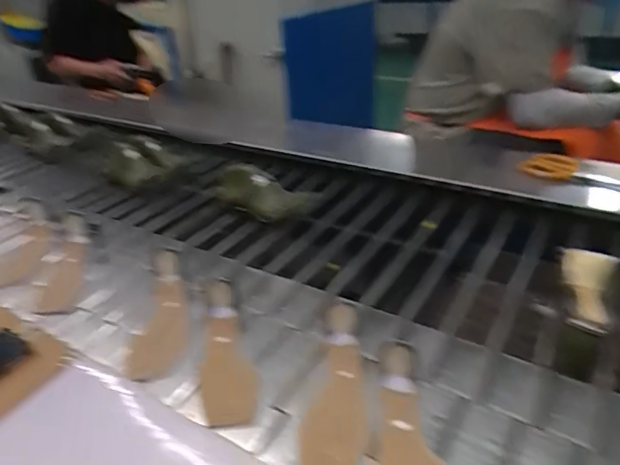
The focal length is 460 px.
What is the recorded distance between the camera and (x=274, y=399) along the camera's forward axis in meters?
0.574

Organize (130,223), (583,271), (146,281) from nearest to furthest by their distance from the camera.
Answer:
(583,271) → (146,281) → (130,223)

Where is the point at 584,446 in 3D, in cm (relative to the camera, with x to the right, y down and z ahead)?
(30.5, 23.8, 50.8)

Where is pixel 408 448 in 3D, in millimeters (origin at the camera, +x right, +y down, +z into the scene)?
(109, 236, 500)

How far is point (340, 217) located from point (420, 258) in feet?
0.732

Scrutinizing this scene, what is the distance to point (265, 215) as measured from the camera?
3.204 feet

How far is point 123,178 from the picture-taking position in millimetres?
1203

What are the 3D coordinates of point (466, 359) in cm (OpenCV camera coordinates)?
(21.3, 17.3, 62.1)

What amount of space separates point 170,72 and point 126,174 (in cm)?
93.0

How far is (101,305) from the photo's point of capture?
0.757m

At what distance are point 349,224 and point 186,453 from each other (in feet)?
1.966

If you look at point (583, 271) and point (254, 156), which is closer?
point (583, 271)

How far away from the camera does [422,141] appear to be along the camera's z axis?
53.55 inches

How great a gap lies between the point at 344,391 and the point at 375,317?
0.493 ft

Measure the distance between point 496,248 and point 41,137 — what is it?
4.323ft

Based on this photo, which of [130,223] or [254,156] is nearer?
[130,223]

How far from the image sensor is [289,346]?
2.142 ft

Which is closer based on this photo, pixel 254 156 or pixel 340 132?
pixel 254 156

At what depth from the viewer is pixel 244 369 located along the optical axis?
62.7cm

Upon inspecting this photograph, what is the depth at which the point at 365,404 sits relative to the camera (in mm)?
551

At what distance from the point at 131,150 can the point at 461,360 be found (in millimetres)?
909

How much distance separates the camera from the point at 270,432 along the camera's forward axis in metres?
0.534

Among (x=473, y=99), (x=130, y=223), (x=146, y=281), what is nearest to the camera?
(x=146, y=281)
